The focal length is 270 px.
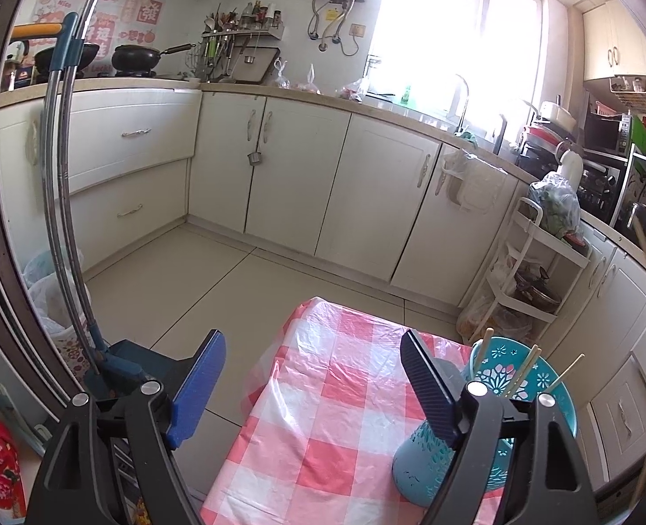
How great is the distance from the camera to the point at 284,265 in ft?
4.20

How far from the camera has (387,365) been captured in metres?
0.35

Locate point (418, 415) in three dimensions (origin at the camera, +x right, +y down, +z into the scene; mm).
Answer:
(123, 193, 287)

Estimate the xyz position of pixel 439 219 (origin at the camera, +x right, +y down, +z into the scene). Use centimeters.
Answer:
(47.9, -17.6, 102.7)

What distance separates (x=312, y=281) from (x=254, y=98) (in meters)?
0.86

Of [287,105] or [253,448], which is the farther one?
[287,105]

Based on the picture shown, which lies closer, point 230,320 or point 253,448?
point 253,448

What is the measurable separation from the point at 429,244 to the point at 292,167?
26.36 inches

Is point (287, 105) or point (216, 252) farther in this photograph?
point (216, 252)

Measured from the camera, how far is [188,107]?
953mm

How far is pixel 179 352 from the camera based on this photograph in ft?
2.39

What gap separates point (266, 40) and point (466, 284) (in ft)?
5.92

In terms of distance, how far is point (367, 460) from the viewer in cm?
22.5

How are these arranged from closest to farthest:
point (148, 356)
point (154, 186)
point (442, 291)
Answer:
point (148, 356) < point (154, 186) < point (442, 291)

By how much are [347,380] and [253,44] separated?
1.79m

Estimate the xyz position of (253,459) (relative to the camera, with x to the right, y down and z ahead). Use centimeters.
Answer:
(-6.3, 18.7, 20.0)

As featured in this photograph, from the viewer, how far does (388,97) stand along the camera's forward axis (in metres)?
1.34

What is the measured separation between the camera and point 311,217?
1.18 m

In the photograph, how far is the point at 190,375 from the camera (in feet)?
0.26

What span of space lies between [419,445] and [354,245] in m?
1.03

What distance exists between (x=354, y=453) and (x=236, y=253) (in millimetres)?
1148

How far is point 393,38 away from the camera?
3.808 feet

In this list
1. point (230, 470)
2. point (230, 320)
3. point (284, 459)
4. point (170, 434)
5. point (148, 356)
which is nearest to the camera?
point (170, 434)
